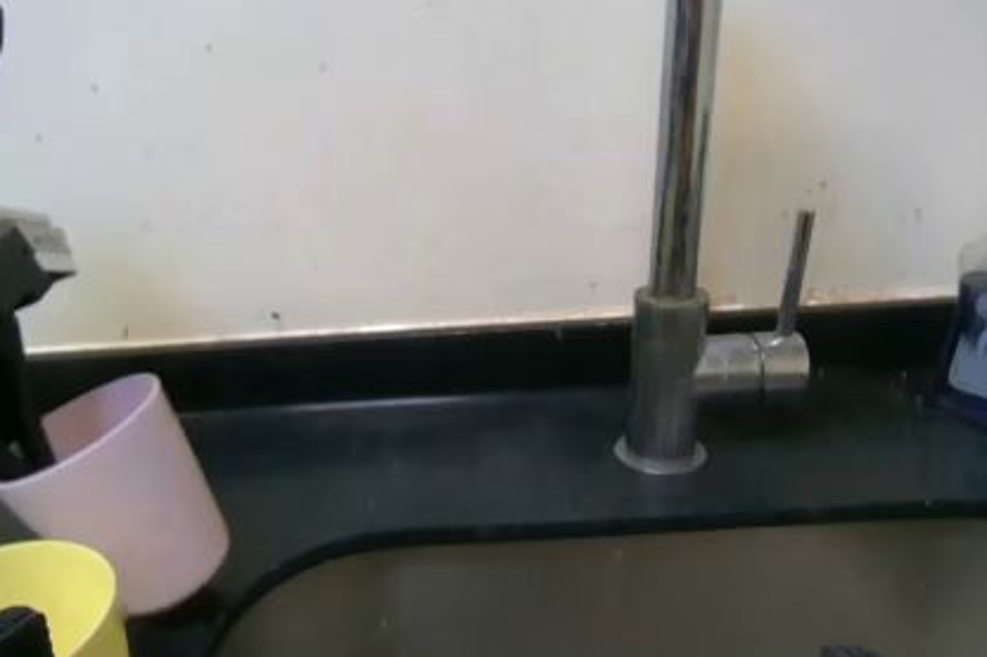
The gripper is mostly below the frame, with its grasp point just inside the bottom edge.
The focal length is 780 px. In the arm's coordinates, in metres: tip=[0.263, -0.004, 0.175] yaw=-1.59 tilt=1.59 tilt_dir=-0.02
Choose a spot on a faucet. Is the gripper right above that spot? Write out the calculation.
Faucet: pixel (689, 200)
Going straight down, the gripper lands: below the picture
Error right in the picture: about 0.115 m
Error up in the picture: about 0.296 m
Picture right, in the arm's axes = (cos(yaw), sin(yaw)) = (cos(-1.59), sin(-1.59)) = (-0.019, -1.000)
Picture up, in the arm's axes = (-sin(yaw), cos(yaw)) = (1.000, -0.019)
Move = error right * picture right + error up * picture up = 0.115 * (-0.019, -1.000) + 0.296 * (1.000, -0.019) = (0.294, -0.121) m
Goal = tip + move = (0.263, -0.004) + (0.294, -0.121) = (0.557, -0.125) m
Length of the move = sqrt(0.294^2 + (-0.121)^2) = 0.318 m
Lined up (within 0.02 m)? 0.318 >= 0.02, so no
